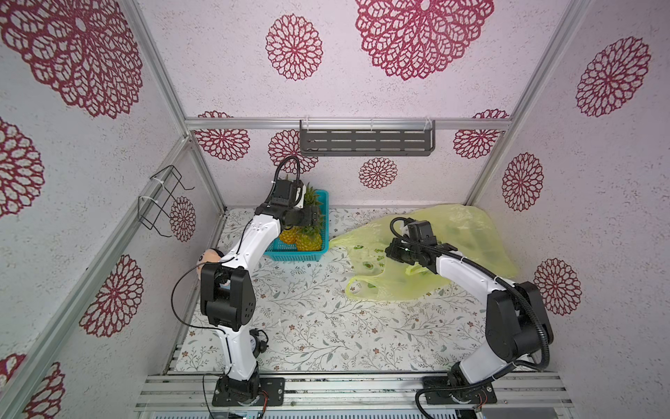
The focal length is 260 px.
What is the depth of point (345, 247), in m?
1.090
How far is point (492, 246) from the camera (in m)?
1.067
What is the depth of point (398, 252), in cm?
82.5
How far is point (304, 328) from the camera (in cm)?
88.0
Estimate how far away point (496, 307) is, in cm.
47.1
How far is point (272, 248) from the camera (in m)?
1.073
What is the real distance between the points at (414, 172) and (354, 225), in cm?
35.2
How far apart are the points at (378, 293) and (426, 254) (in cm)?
24.6
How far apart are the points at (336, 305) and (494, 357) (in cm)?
51.2
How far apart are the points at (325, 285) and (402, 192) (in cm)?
58.5
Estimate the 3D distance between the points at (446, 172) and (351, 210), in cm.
44.9
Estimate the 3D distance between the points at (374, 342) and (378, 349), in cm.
2.3
